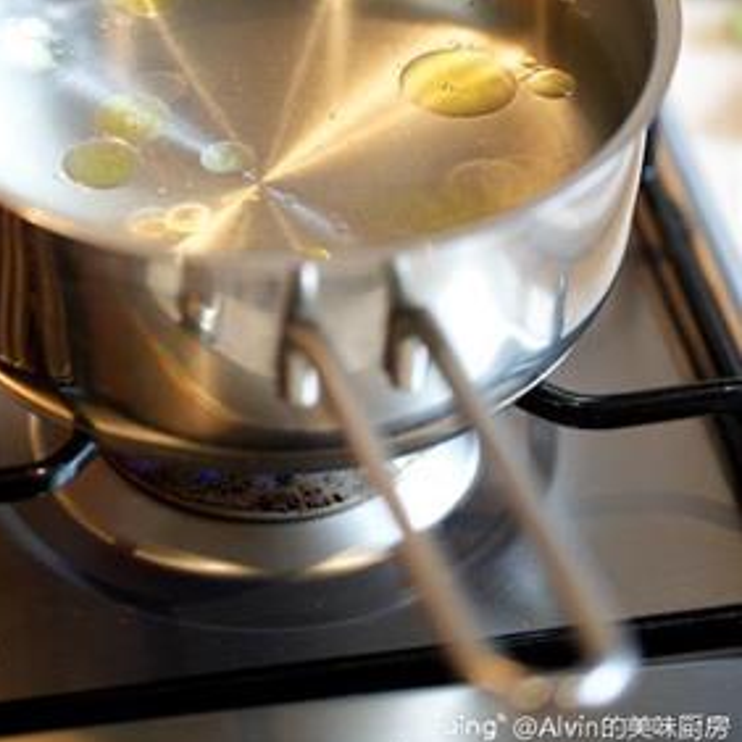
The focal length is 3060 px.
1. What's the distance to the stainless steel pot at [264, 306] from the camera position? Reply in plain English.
The stainless steel pot at [264, 306] sits 59.9 centimeters from the camera.
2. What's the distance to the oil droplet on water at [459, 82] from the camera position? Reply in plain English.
The oil droplet on water at [459, 82] sits 73.5 centimeters from the camera.
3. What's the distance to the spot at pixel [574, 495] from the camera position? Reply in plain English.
The spot at pixel [574, 495] sits 70.5 centimeters from the camera.
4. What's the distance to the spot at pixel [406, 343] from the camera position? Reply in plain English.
The spot at pixel [406, 343] sits 60.8 centimeters from the camera.
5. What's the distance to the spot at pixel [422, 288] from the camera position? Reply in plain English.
The spot at pixel [422, 288] sits 60.1 centimeters from the camera.
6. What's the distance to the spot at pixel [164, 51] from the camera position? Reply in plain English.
The spot at pixel [164, 51] sits 74.3 centimeters from the camera.
